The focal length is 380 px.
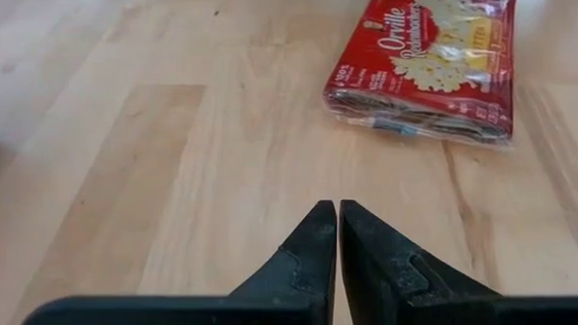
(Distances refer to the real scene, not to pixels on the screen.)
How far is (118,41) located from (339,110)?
7.19 inches

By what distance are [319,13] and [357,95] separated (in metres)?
0.125

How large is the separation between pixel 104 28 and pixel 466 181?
0.284 m

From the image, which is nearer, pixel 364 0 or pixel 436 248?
pixel 436 248

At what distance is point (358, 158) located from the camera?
202 millimetres

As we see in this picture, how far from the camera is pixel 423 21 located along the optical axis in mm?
252

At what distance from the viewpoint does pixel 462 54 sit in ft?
0.745

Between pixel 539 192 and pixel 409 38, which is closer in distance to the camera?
pixel 539 192

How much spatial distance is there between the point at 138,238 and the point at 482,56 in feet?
0.709

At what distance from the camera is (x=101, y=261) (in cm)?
17.2

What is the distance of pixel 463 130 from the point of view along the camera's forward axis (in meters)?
0.198

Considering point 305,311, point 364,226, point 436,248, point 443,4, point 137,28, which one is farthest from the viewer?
point 137,28

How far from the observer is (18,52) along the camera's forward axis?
0.940 feet

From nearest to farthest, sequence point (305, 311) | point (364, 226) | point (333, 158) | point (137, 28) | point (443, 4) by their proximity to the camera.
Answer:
point (305, 311)
point (364, 226)
point (333, 158)
point (443, 4)
point (137, 28)

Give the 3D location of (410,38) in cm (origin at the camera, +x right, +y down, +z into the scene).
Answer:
(7.8, -7.9, 24.0)

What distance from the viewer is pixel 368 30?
0.248 m

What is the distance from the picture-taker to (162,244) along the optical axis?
0.176 meters

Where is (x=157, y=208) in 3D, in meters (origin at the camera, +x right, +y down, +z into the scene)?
(-0.064, 0.022, 0.188)

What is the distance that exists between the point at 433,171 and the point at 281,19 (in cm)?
17.7

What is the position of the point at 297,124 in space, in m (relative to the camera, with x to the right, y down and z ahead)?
(0.005, -0.022, 0.221)

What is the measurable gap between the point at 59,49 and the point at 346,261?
0.949ft

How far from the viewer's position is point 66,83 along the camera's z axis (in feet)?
0.848

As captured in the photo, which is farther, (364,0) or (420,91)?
(364,0)
